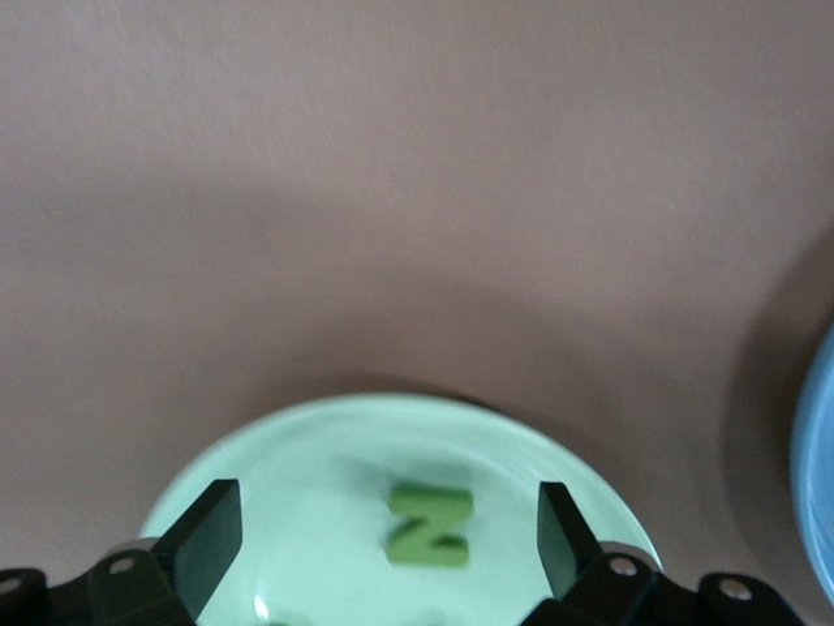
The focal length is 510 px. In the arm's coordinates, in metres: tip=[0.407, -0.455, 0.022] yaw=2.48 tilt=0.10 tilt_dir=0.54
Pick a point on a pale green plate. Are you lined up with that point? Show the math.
Pale green plate: pixel (317, 466)
Where the gripper would land: (396, 472)
Offset right in the image ≈ -0.030 m
Offset up in the image ≈ 0.002 m
Image right, in the arm's axes = (cos(yaw), sin(yaw)) = (cos(2.48), sin(2.48)) = (-0.789, 0.614)
Image up, in the arm's axes = (-sin(yaw), cos(yaw)) = (-0.614, -0.789)
Move = offset right · image right + offset up · image up = -0.030 · (-0.789, 0.614) + 0.002 · (-0.614, -0.789) = (0.022, -0.020) m
Target = tip + move = (0.407, -0.455) + (0.022, -0.020) = (0.429, -0.475) m
Length of the move = √(0.022² + (-0.020)²) = 0.030 m
Lined up (within 0.02 m)? 0.030 ≥ 0.02, so no
